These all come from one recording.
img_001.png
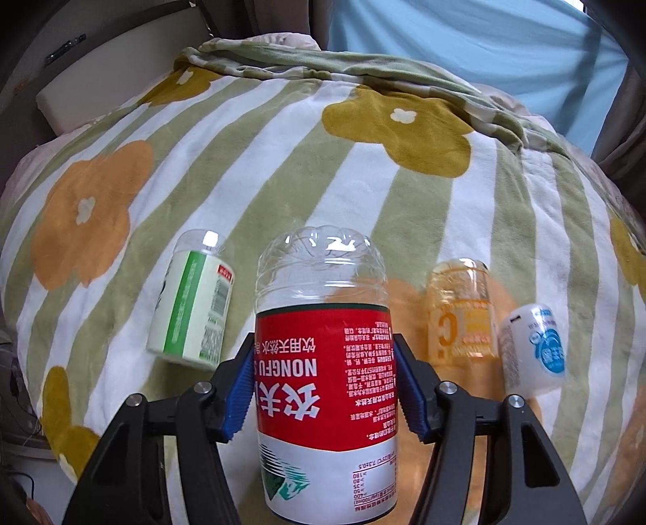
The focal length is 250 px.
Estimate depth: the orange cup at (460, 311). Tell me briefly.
It's roughly 16.2 centimeters from the lens.
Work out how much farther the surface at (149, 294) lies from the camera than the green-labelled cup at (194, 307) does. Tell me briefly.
Depth difference is 6.7 centimeters.
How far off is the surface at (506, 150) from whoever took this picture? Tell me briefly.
Approximately 29.4 centimeters.
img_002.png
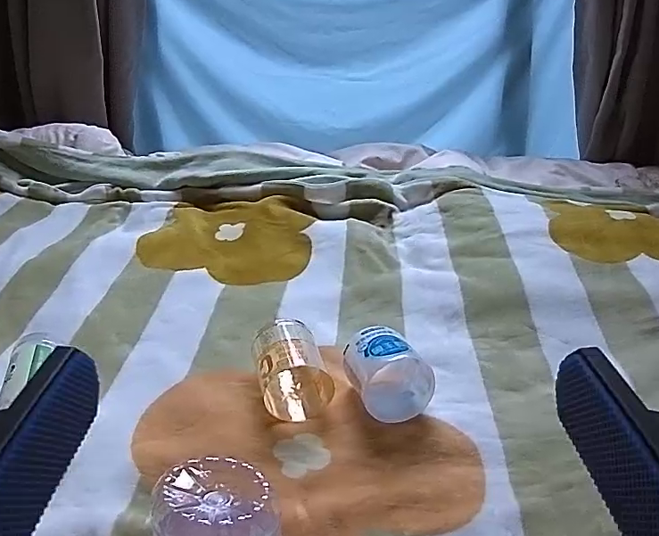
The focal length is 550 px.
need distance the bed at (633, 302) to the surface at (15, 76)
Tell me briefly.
I get 133.2 centimeters.
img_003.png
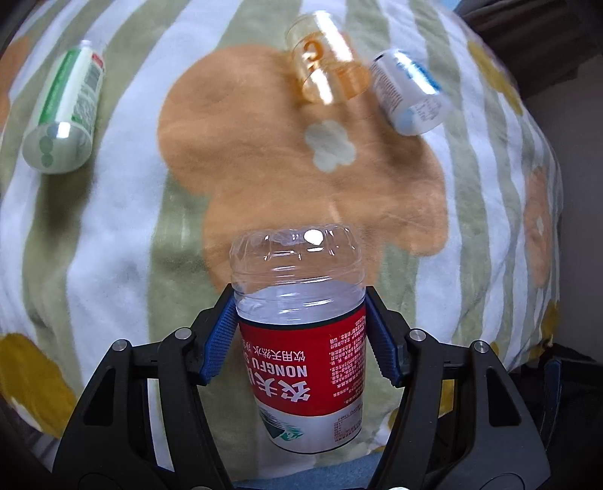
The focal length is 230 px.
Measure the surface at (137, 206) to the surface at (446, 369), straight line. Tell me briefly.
I'd say 18.8 centimeters.
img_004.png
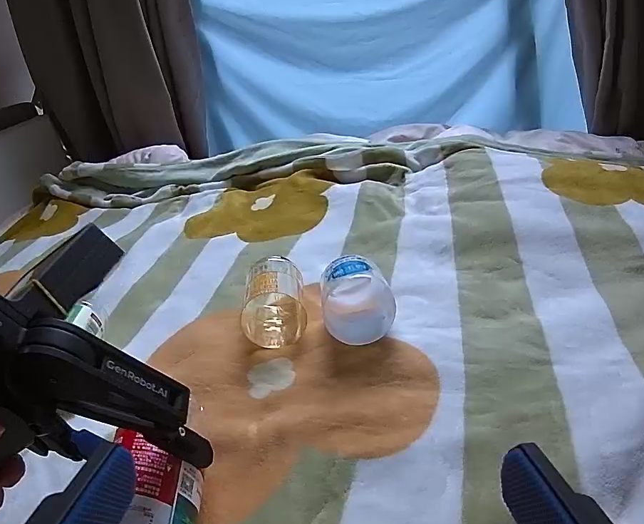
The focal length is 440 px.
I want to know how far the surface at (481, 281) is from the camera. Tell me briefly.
That's 42.8 centimeters.
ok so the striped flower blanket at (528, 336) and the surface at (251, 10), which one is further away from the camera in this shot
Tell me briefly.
My answer is the surface at (251, 10).
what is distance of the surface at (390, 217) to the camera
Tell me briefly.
Roughly 60.0 centimeters.
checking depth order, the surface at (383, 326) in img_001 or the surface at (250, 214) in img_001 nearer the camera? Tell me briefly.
The surface at (383, 326) in img_001, it seems.
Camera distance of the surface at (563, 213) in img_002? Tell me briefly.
Close to 72.4 centimeters.
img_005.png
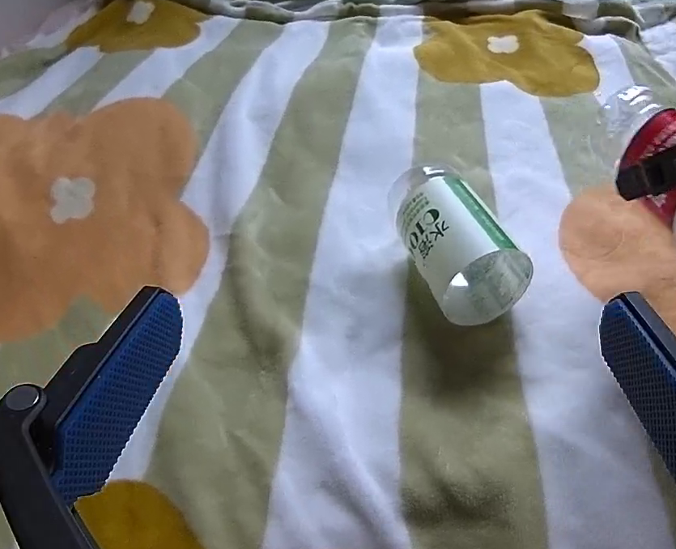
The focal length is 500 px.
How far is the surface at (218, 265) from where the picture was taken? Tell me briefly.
The surface at (218, 265) sits about 37.0 centimeters away.
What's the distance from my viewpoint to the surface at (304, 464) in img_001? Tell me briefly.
Depth: 6.8 centimeters.
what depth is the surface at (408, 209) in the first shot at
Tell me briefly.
Roughly 26.0 centimeters from the viewpoint.
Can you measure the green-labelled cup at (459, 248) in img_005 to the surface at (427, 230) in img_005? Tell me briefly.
Around 3.1 centimeters.
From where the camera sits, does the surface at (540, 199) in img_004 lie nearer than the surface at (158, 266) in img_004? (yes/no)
yes
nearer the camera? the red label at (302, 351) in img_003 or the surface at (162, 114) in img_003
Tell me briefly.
The nearer one is the red label at (302, 351) in img_003.
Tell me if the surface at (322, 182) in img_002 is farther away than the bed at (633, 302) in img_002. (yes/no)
yes
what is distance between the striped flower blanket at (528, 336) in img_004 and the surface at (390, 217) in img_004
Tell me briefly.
I get 29.9 centimeters.
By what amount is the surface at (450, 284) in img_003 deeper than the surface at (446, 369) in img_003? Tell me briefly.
My estimate is 13.4 centimeters.
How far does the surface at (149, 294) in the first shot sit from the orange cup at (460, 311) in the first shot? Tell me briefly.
I'd say 30.3 centimeters.
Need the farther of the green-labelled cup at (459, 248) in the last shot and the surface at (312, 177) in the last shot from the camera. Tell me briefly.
The surface at (312, 177) in the last shot, I'd say.
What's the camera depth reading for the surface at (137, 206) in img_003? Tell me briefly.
Estimated at 12.8 centimeters.
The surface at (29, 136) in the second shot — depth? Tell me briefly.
89.8 centimeters from the camera.
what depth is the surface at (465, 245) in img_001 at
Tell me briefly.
The camera is 24.1 centimeters from the surface at (465, 245) in img_001.
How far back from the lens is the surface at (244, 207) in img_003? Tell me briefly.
Looks like 15.3 centimeters.
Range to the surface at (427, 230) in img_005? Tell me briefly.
Somewhere near 31.0 centimeters.
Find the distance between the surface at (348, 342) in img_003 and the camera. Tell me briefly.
Around 8.7 centimeters.
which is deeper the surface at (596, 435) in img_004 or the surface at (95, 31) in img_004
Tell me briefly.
The surface at (95, 31) in img_004 sits farther back.
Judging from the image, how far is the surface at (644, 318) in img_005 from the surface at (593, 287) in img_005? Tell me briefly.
They're about 25.5 centimeters apart.
